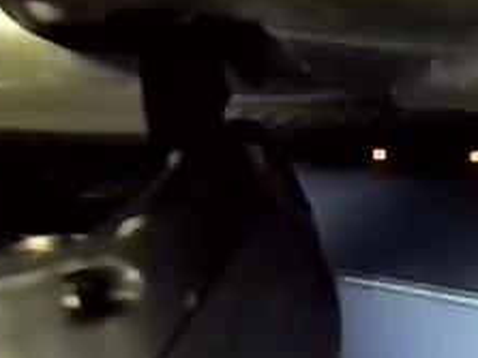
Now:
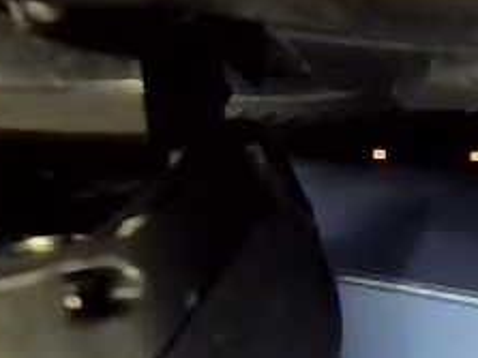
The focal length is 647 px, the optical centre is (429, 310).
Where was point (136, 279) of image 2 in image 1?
on the gripper
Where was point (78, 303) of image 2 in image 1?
on the gripper
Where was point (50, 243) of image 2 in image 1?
on the gripper
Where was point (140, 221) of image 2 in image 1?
on the gripper
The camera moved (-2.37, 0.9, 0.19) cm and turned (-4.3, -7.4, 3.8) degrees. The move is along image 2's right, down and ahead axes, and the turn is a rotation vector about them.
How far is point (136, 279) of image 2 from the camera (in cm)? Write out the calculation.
Same point in image 1: it moves with the camera, so can't triangulate
Estimated depth ~ 4.7 cm
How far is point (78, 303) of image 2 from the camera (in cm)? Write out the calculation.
Same point in image 1: it moves with the camera, so can't triangulate
Estimated depth ~ 4.6 cm
